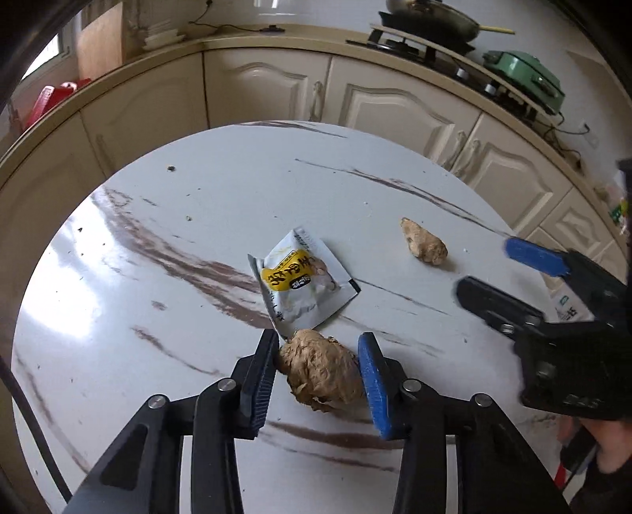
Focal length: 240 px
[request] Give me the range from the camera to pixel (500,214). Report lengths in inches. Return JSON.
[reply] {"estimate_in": 28.2}
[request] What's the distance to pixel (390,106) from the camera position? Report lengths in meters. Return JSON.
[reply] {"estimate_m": 0.572}
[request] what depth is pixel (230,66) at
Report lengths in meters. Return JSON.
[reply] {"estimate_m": 0.564}
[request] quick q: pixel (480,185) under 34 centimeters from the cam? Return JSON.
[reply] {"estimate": false}
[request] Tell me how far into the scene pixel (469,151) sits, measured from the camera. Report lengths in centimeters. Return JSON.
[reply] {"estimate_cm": 58.9}
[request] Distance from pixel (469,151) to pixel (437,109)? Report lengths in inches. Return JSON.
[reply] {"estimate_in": 6.5}
